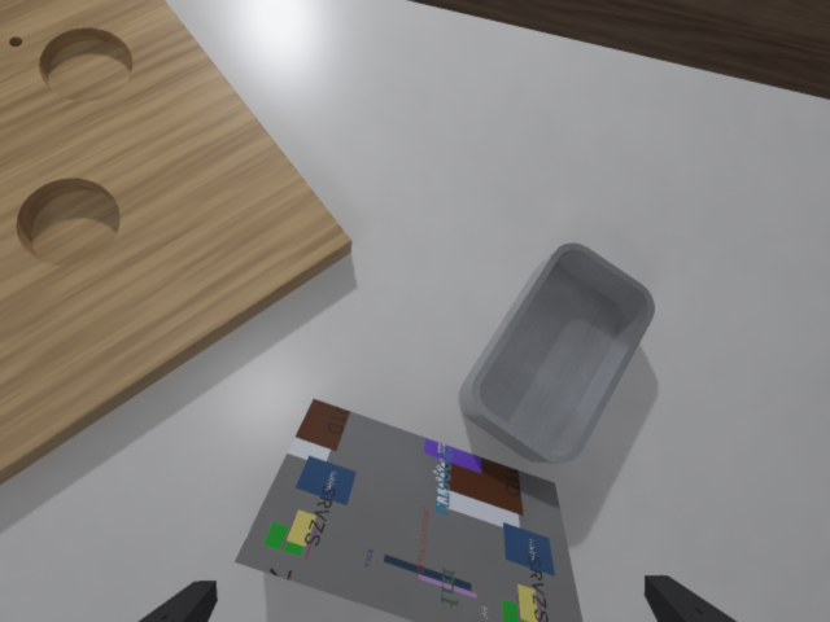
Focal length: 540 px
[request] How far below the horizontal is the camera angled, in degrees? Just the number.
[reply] 73
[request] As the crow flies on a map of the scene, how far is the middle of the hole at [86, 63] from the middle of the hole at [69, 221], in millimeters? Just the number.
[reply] 77
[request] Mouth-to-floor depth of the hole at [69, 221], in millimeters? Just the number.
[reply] 12
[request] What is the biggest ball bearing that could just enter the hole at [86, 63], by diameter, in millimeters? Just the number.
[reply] 39
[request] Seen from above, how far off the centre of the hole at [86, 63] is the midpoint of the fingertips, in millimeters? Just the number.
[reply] 238
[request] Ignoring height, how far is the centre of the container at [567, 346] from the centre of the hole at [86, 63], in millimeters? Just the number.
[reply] 249
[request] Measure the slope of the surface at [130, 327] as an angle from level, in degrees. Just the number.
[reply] 0
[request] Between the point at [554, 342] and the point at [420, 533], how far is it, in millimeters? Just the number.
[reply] 111
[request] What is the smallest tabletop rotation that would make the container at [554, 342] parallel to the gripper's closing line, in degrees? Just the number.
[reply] 55
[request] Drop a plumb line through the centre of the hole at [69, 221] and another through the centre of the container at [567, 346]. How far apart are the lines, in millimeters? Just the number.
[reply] 216
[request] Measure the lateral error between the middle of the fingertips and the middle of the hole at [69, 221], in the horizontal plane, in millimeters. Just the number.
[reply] 177
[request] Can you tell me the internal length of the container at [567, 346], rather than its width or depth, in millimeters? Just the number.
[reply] 85
